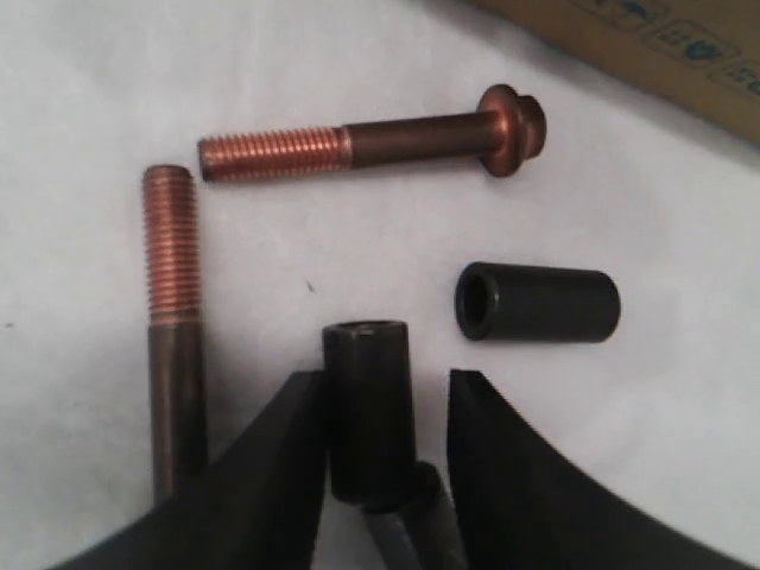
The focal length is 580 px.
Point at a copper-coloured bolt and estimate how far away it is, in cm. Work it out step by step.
Position in the image: (505, 133)
Endpoints: (223, 181), (545, 122)
Apparent size = √((545 - 223)² + (181 - 122)²) = 327 px
True size ≈ 7.4 cm
Depth = focal length × true size / apparent size = 580 × 7.4 / 327 = 13.1 cm
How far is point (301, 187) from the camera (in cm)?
13.2
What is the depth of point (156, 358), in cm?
11.2
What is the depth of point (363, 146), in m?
0.125
